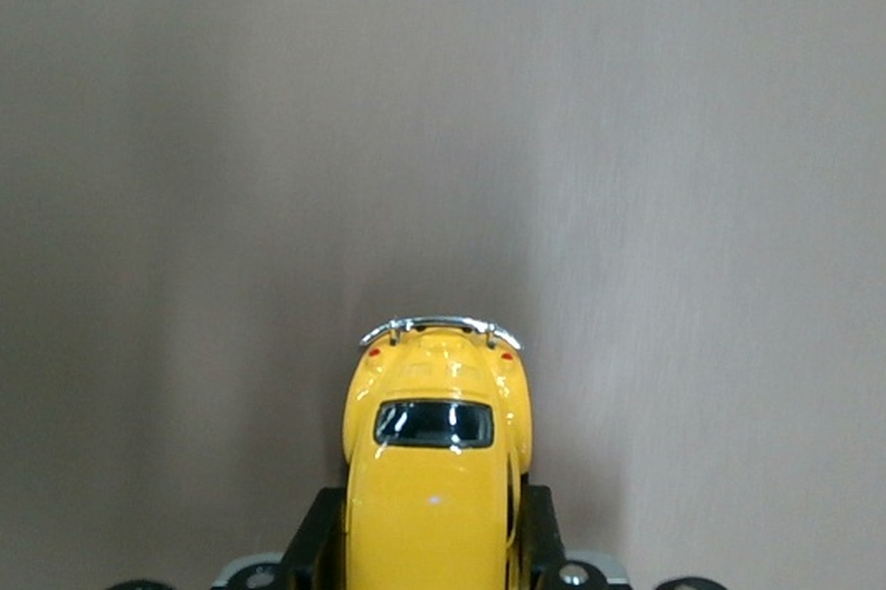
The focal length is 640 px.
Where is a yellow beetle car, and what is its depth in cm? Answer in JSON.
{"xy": [437, 417], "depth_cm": 13.3}
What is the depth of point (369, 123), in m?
0.168
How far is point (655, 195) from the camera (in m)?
0.169
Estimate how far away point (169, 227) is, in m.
0.171
